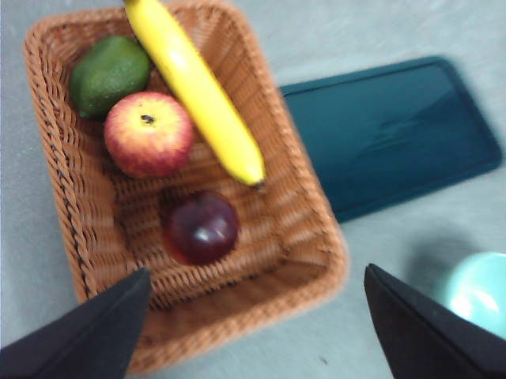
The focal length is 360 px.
So if I just push forward from here, do I pass within 5 centimetres of the yellow banana? Return a boolean.

False

I'm trying to aim at the red-yellow apple — tell me the sideways and up/down shift. Reply in plain English.

Needs 8.4 centimetres to the left and 1.7 centimetres up to point at the red-yellow apple.

How much do the fingers need to go left or right to get in line with the plum? Tell me briefly.

Something like 4.2 centimetres to the left.

Looking at this photo, what's the depth of the plum? Answer in a sentence.

That's 26.1 centimetres.

In which lateral direction, left or right, does the green avocado sit relative to the gripper? Answer in a sentence.

For the green avocado, it's left.

